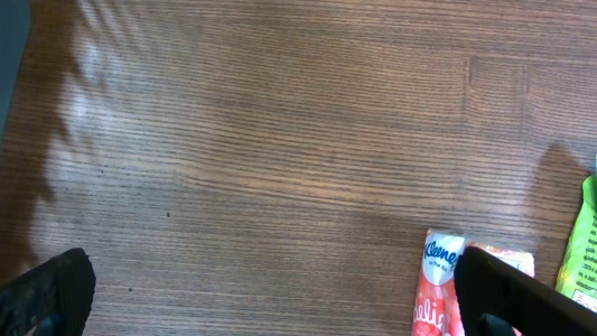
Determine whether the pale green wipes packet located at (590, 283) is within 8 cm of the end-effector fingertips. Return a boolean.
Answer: false
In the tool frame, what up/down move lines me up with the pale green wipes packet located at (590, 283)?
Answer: 8.0 cm down
